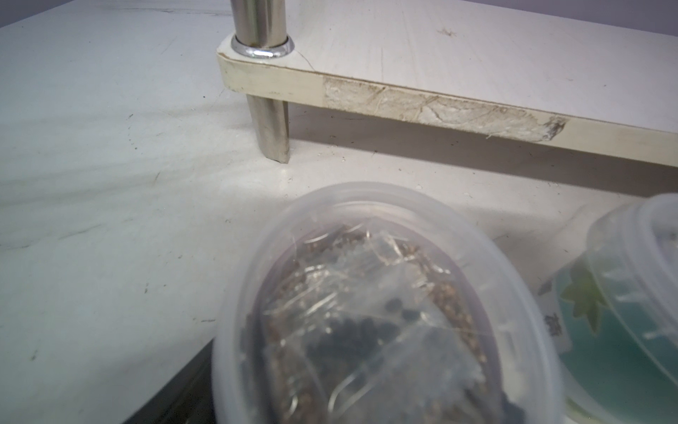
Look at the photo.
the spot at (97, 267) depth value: 11.1cm
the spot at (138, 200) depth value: 13.5cm
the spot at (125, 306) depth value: 10.3cm
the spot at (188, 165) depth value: 15.5cm
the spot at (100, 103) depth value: 18.2cm
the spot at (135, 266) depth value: 11.3cm
